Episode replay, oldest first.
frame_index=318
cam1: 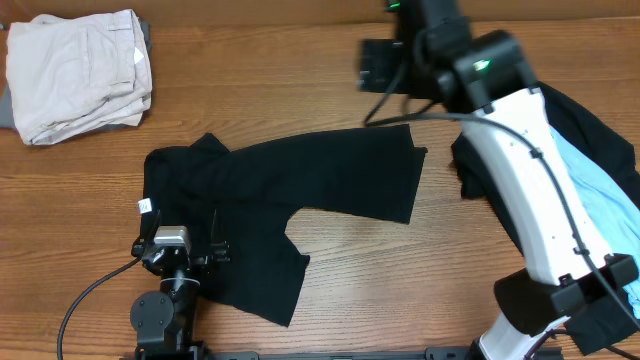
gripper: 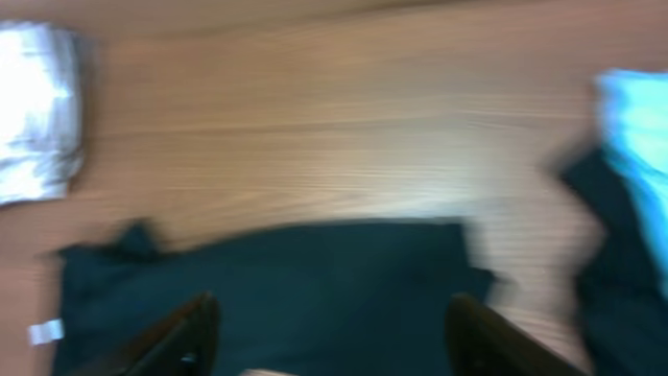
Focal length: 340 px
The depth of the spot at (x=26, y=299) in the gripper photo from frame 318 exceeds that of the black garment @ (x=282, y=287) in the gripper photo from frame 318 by 94 mm.
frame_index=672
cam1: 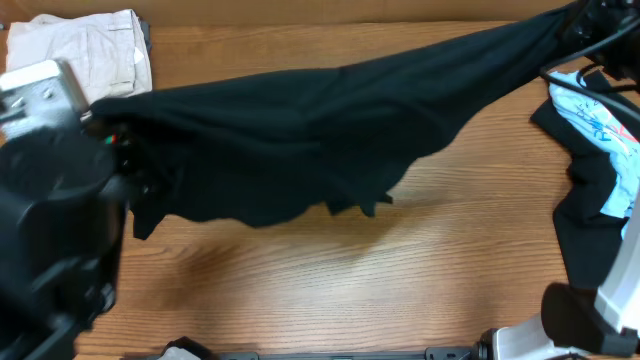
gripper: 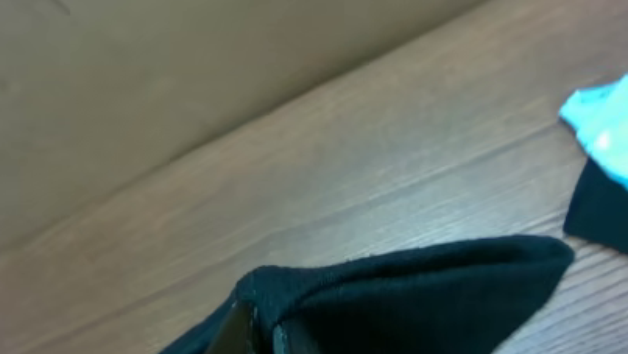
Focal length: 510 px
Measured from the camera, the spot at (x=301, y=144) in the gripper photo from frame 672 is 615 mm away.
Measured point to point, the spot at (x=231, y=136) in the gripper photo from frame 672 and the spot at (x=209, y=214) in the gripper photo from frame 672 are 106 mm apart.
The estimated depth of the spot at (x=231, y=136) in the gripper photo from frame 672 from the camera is 653 mm.
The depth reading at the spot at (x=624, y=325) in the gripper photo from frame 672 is 455 mm.
